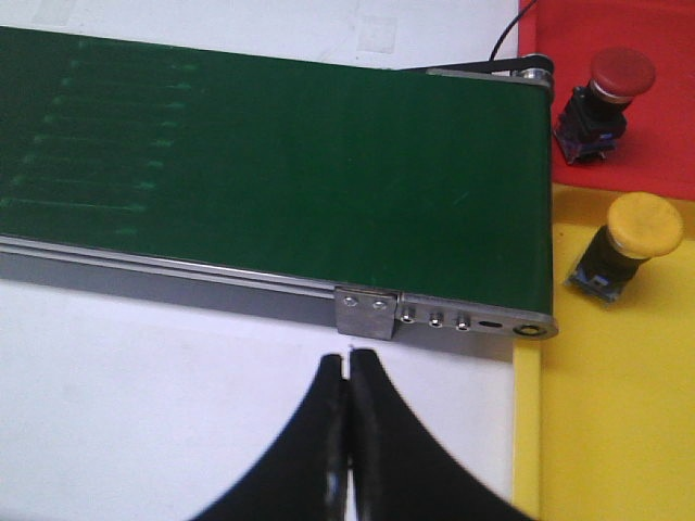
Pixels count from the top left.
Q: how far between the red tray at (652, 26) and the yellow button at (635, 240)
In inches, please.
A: 10.8 inches
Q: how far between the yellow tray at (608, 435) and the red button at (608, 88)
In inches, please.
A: 8.0 inches
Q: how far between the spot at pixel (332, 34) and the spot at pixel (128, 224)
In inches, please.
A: 10.2 inches
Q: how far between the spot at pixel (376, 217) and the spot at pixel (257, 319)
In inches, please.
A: 4.2 inches
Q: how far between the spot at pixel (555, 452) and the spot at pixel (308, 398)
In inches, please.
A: 10.2 inches
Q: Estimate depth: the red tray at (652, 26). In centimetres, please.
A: 45.2 centimetres
